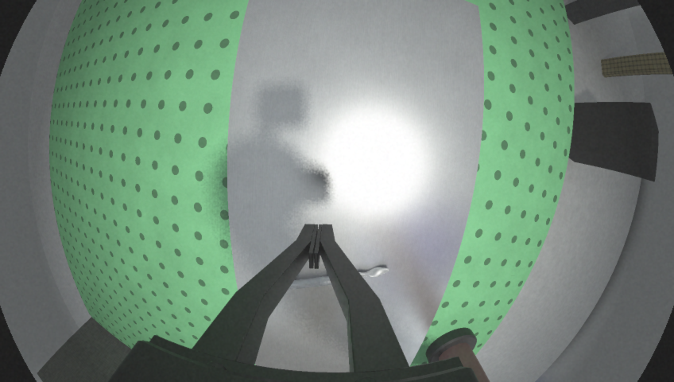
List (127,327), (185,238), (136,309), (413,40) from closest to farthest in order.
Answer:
(413,40) → (185,238) → (136,309) → (127,327)

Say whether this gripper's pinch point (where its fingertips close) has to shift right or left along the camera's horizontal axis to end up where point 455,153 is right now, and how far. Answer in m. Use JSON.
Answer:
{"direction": "right", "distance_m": 0.136}

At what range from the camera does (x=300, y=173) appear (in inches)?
8.34

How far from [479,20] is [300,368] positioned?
566mm

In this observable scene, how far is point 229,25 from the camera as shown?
17.4 centimetres

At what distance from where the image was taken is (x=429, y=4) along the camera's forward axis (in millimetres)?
169

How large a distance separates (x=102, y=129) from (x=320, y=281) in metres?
0.396

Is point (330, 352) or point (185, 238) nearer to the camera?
point (185, 238)

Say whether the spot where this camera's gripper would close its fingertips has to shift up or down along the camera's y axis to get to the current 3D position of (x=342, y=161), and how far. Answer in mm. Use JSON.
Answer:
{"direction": "up", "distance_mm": 54}

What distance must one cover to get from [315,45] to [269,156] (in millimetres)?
119

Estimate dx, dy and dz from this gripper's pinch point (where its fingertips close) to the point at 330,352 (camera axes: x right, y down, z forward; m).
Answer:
(0.002, 0.216, 0.130)

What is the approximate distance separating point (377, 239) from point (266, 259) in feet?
0.413

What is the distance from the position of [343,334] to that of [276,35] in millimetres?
372

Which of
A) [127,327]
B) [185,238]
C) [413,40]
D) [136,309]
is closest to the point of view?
[413,40]

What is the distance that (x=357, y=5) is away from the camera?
0.564 ft

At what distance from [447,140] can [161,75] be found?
13.31 inches

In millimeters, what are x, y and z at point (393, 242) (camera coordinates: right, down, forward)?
(61, 55, 229)

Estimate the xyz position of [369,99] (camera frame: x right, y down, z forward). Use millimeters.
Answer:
(31, -86, 196)

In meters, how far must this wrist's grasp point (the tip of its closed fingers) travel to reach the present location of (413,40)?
0.205

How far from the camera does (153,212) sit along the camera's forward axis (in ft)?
0.727

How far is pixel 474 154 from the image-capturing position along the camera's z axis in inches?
8.19

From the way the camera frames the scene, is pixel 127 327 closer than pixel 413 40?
No

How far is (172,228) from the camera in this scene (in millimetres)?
226

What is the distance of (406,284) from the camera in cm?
24.3

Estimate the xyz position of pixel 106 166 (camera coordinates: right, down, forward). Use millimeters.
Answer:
(-355, -37, 205)

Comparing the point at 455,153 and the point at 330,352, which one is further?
the point at 330,352

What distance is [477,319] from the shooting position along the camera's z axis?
0.267 metres
